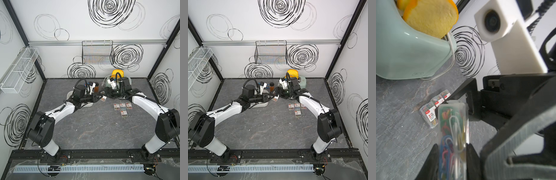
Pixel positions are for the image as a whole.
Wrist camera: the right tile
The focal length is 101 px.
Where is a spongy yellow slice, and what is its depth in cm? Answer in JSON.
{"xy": [432, 17], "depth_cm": 20.6}
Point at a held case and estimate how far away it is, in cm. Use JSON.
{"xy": [453, 132], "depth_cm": 8.0}
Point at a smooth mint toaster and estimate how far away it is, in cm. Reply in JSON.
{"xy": [402, 51], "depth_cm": 22.2}
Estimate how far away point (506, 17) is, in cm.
8.9
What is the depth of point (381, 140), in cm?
22.4
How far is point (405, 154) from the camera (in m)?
0.245
